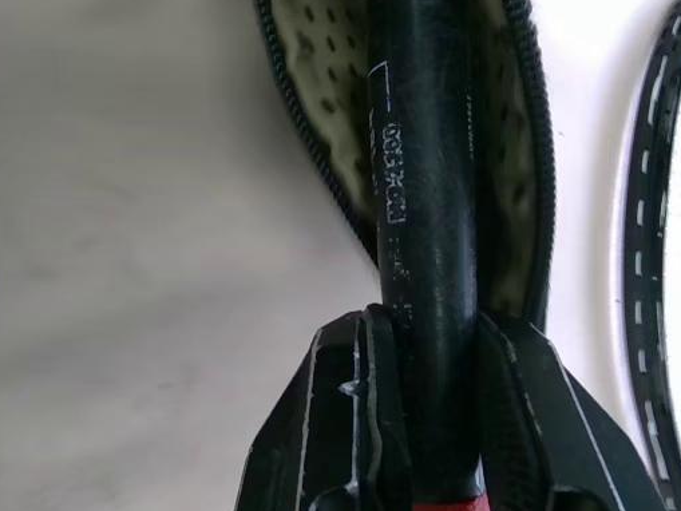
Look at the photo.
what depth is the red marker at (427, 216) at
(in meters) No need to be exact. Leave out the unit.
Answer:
0.09
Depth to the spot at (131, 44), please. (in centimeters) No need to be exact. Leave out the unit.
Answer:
12
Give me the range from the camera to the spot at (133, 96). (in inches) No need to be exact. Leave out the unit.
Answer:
5
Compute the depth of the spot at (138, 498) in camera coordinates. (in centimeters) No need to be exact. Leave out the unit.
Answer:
13
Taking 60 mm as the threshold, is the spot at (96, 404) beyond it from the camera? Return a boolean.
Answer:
true
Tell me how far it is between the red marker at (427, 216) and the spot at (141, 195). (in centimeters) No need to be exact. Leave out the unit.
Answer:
7
